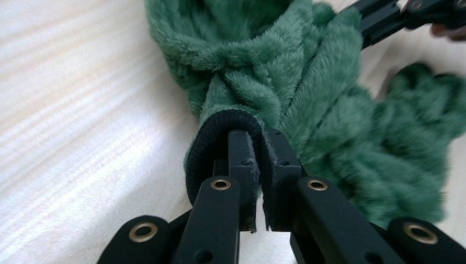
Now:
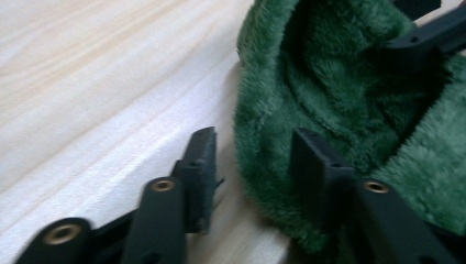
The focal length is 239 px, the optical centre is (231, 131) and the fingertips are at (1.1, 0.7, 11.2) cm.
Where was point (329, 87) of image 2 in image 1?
[216, 16]
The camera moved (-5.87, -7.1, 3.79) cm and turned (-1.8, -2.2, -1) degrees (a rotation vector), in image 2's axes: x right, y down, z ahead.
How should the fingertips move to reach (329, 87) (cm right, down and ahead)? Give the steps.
Match in image 1: (216, 16)
Lens distortion: small
With the camera's turn undone = (216, 16) rotated by (1.8, 2.2, 1) degrees = (227, 7)
Shift in x = 227 − 329 = -102 px
Pixels from centre = 227 − 231 = -4 px
Depth = (focal length × move right − pixels from centre × move ahead) / shift = (239 × (-5.87) − (-4) × 3.79) / (-102) = (-1402.93 − (-15.16)) / (-102) = -1387.77 / (-102) = 13.6 cm
Right of the camera = (x − centre x) × depth / focal length = (329 − 231) × 13.6 / 239 = 5.6 cm
Down from the camera = (y − centre y) × depth / focal length = (87 − 131) × 13.6 / 239 = -2.5 cm
From the fingertips = (right, down, depth) − fingertips = (5.6, -2.5, 13.6) − (1.1, 0.7, 11.2) = (4.5, -3.2, 2.4) cm
Is that point where the fingertips would close? no
